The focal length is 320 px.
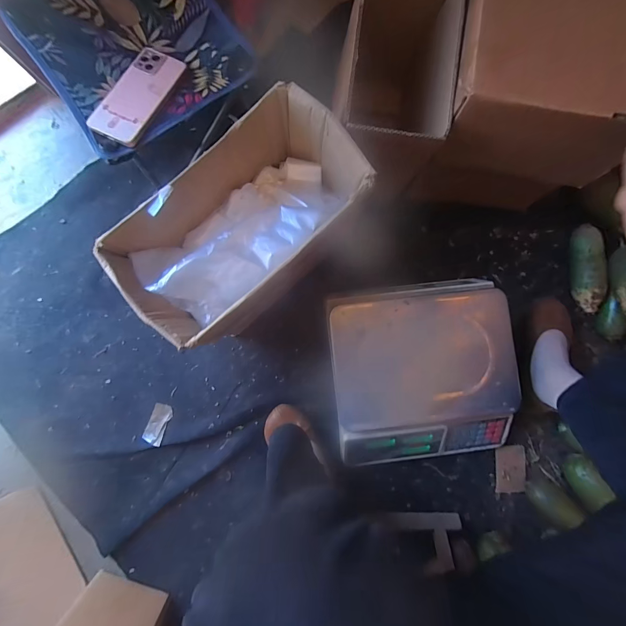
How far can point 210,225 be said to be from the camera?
52.5 cm

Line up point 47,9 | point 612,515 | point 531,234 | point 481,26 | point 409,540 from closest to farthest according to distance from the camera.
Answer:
point 612,515
point 481,26
point 47,9
point 409,540
point 531,234

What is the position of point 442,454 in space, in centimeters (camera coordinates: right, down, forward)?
(25.5, 27.9, 62.2)

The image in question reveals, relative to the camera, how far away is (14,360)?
2.047 feet

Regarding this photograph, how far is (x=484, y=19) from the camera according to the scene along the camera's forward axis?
0.39 m

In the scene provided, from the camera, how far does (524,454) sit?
0.65 metres

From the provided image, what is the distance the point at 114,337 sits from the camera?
64.0cm

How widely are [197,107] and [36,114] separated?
43.1cm

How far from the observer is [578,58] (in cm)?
39.9

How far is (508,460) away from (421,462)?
17.7 cm

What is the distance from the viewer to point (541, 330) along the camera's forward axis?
64.9cm

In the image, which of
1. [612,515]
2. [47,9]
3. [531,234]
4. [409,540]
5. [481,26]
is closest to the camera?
[612,515]

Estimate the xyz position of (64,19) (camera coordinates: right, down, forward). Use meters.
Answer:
(-0.367, -0.434, 0.468)

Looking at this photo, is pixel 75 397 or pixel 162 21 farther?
pixel 75 397

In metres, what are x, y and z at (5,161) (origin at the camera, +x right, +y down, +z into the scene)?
(-0.625, -0.309, 0.643)

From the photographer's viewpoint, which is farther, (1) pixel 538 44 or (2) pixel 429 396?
(2) pixel 429 396

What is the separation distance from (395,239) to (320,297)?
0.658 ft

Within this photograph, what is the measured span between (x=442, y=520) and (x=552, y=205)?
0.69 meters

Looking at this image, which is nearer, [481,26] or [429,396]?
[481,26]

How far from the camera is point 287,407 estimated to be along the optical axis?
63.5 centimetres

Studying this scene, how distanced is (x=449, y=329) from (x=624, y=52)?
0.42 metres

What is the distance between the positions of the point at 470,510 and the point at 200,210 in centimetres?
76.6

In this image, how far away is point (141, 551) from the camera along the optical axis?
2.041 feet
